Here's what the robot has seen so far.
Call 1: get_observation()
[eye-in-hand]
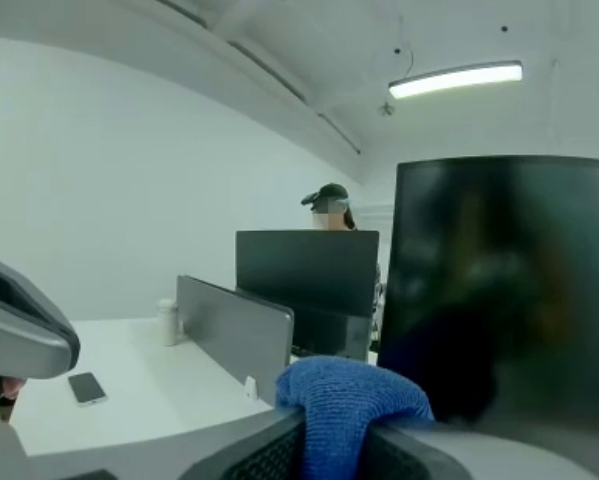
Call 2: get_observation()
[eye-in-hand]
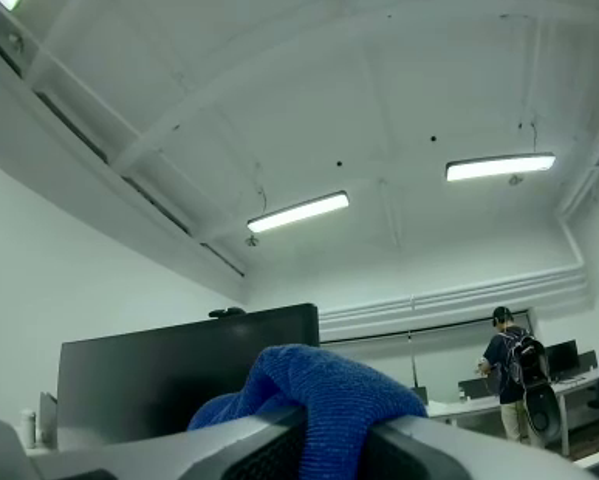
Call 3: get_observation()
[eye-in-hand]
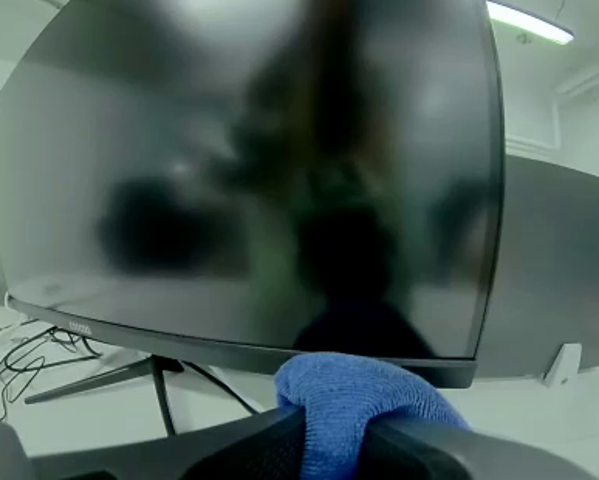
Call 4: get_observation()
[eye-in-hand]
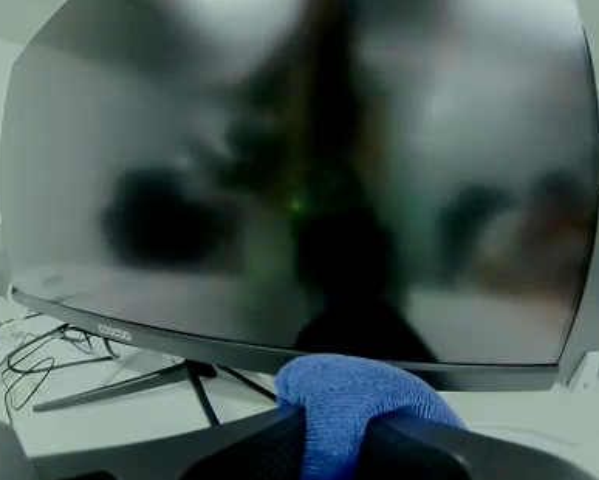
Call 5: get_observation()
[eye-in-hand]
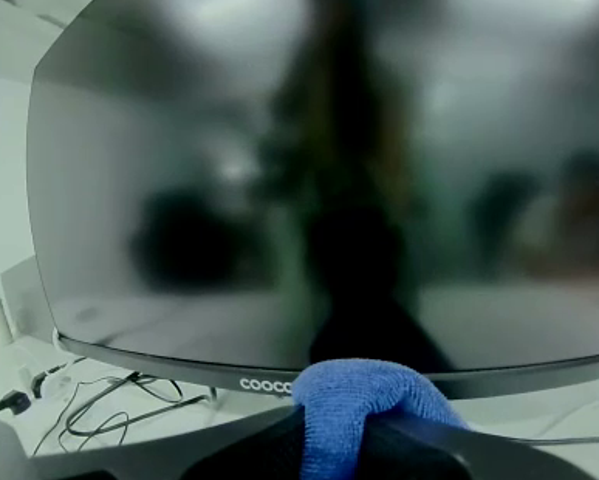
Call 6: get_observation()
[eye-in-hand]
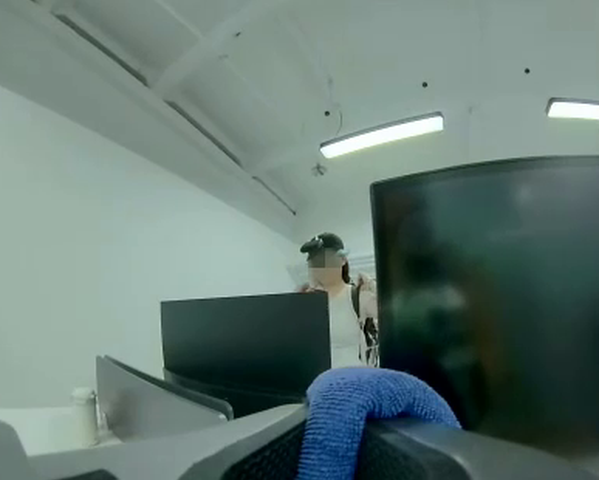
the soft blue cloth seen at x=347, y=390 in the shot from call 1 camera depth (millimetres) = 75
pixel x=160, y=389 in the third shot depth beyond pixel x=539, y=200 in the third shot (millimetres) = 38
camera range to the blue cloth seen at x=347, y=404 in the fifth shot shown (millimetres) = 72
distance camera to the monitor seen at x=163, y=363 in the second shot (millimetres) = 172
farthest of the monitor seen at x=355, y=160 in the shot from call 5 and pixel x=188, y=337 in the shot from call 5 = pixel x=188, y=337 in the shot from call 5
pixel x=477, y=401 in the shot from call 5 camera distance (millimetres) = 157
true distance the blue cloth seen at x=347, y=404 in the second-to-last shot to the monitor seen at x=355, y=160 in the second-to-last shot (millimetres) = 96
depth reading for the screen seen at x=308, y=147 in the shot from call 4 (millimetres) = 114
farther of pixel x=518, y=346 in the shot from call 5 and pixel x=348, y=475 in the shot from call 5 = pixel x=518, y=346 in the shot from call 5
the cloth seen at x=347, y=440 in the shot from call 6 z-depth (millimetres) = 65
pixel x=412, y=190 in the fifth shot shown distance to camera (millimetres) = 89
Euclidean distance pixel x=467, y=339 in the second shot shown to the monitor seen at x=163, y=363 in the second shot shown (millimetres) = 3490
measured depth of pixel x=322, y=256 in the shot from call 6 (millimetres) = 1062
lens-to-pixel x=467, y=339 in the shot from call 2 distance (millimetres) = 2463
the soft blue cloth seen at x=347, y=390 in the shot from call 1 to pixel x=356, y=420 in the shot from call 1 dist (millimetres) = 12
